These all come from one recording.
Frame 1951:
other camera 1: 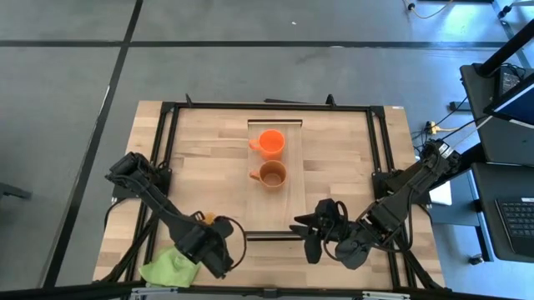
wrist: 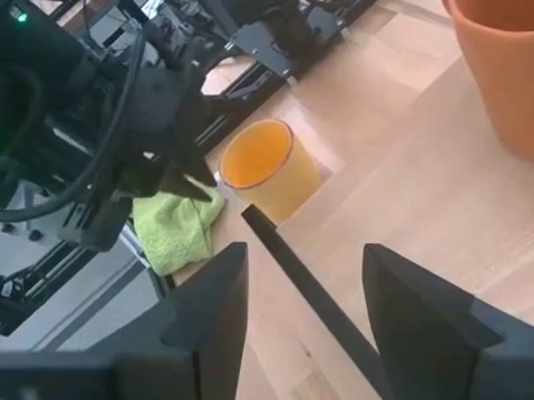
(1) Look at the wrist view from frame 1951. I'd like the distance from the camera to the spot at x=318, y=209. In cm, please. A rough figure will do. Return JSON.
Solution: {"estimate_cm": 29}
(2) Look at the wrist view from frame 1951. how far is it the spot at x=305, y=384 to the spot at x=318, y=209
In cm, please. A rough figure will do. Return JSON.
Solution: {"estimate_cm": 19}
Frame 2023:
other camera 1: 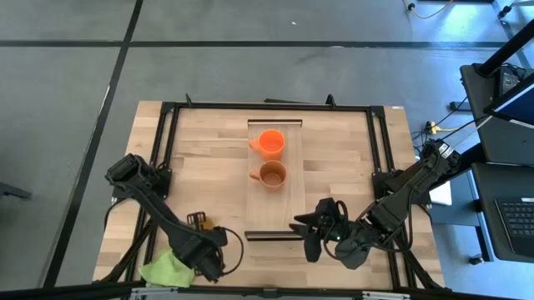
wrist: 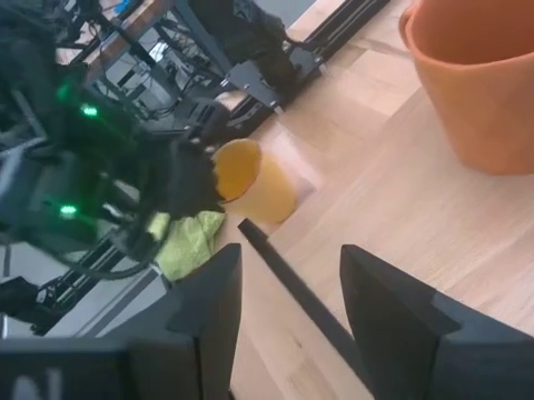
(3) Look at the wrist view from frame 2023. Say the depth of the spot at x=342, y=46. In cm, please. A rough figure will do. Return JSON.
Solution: {"estimate_cm": 65}
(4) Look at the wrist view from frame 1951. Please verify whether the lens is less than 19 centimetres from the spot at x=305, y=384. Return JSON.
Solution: {"estimate": false}
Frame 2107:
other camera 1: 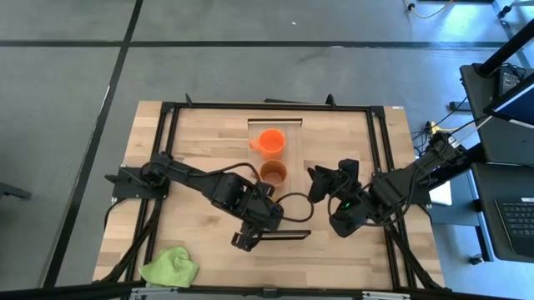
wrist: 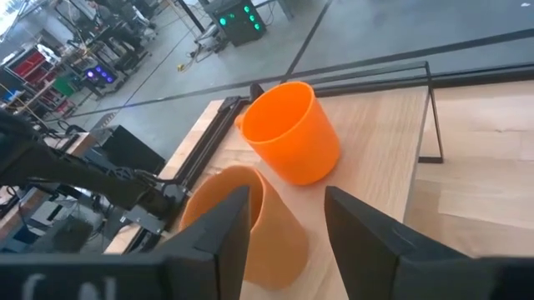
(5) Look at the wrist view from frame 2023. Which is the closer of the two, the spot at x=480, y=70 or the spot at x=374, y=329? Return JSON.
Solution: {"estimate": "spot at x=374, y=329"}
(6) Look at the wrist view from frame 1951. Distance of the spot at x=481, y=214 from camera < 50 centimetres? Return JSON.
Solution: {"estimate": true}
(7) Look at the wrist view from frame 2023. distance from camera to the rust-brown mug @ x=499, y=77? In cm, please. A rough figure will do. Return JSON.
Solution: {"estimate_cm": 16}
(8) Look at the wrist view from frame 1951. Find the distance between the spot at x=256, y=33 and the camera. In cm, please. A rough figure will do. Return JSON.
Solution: {"estimate_cm": 70}
